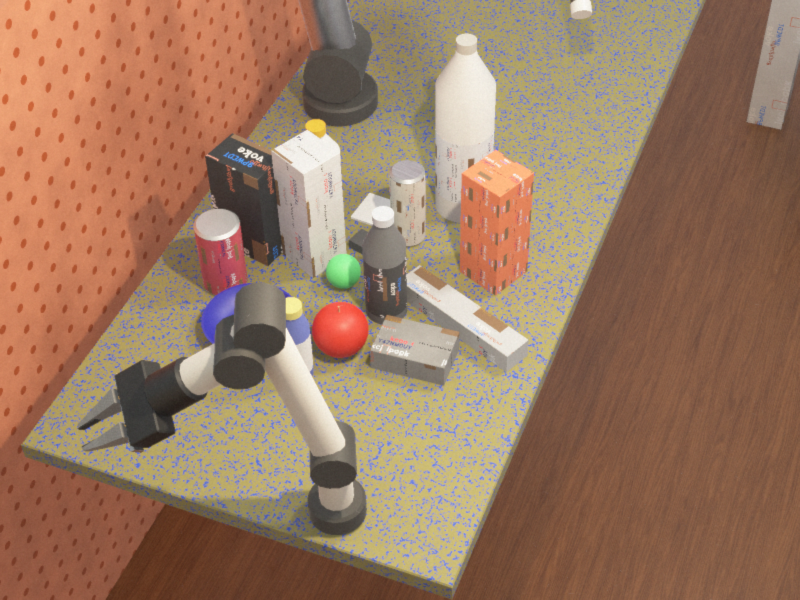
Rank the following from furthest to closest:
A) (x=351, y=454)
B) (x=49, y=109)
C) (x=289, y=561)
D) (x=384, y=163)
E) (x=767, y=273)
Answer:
(x=767, y=273) → (x=289, y=561) → (x=384, y=163) → (x=49, y=109) → (x=351, y=454)

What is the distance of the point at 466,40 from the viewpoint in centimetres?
192.1

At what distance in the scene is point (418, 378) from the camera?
1893 millimetres

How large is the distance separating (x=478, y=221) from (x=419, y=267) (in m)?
0.12

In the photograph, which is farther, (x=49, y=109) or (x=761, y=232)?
(x=761, y=232)

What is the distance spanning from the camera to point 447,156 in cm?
203.0

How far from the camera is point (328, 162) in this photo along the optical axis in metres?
1.91

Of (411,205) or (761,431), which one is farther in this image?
(761,431)

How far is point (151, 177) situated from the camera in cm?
240.4

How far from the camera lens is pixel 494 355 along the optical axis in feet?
6.23

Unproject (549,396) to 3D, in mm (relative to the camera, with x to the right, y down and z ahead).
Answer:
(331, 214, 3017)

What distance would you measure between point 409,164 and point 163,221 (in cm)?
66.1

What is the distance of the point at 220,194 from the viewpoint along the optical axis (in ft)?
6.59

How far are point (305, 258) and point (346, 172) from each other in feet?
0.78

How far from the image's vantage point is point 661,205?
135.62 inches

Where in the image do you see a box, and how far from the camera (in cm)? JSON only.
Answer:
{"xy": [465, 319], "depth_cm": 192.6}

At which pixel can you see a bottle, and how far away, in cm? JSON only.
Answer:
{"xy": [384, 268], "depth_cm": 188.6}

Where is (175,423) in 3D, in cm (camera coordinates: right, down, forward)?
(-30.5, 16.8, 184.9)

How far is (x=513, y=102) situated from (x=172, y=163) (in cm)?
62.9
